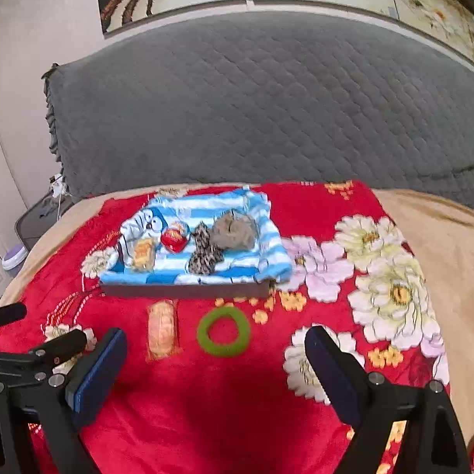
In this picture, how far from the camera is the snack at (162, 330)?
0.320 m
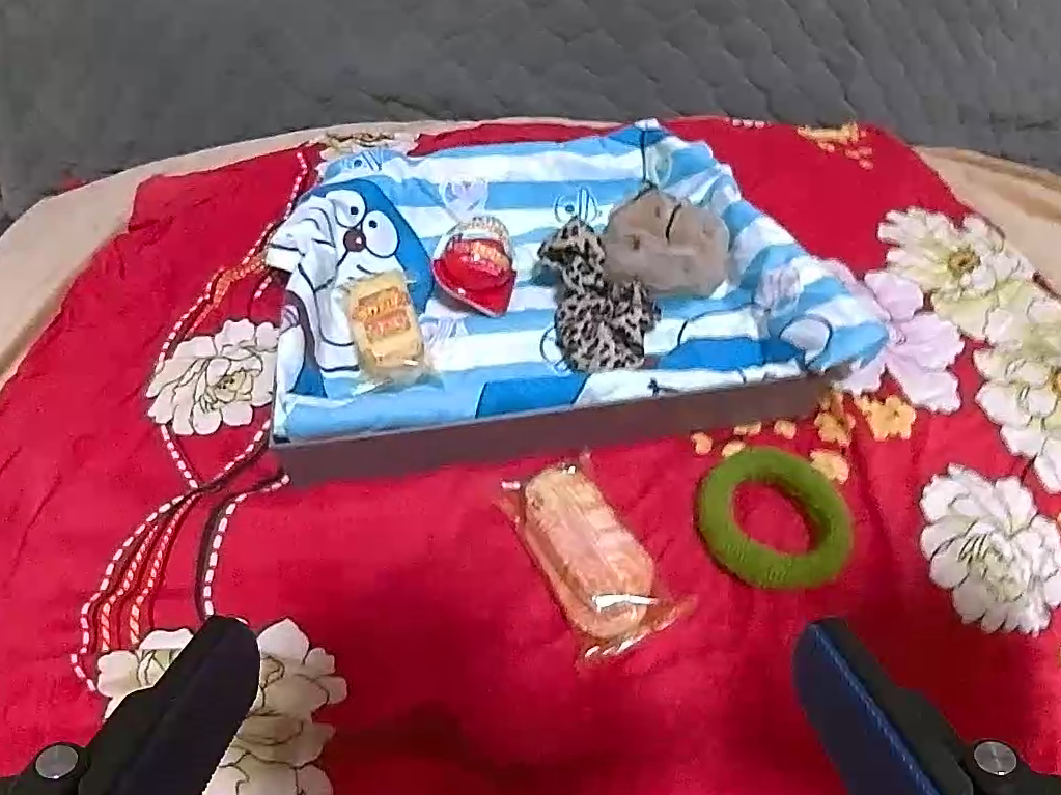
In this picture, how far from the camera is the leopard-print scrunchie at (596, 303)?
0.371 m
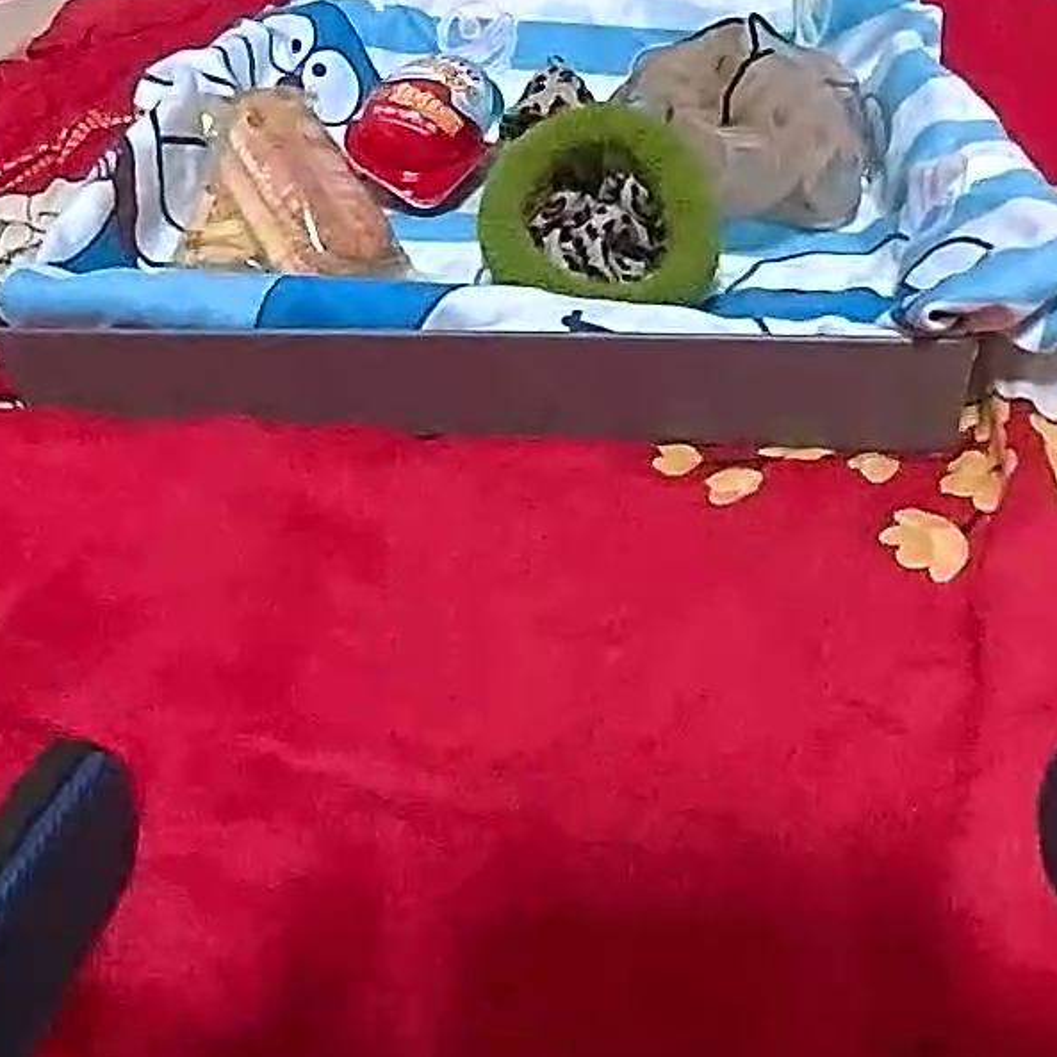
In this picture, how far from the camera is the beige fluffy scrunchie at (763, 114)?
0.342 m
